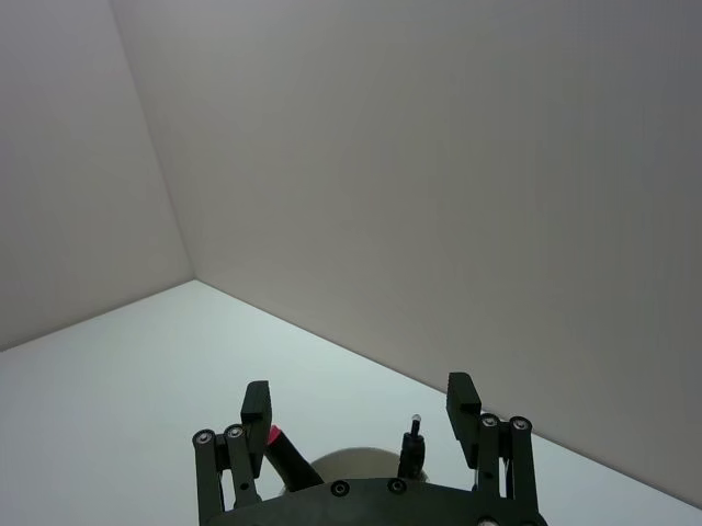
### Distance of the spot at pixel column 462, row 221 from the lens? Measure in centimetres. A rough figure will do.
38 cm

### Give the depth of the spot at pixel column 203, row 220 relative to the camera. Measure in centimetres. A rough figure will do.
81 cm

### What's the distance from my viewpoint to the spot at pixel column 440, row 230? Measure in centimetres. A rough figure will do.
40 cm

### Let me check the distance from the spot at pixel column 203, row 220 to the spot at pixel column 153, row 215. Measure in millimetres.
123 mm

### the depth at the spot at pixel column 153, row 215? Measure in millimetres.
848 mm

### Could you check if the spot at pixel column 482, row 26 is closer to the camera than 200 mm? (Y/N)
N

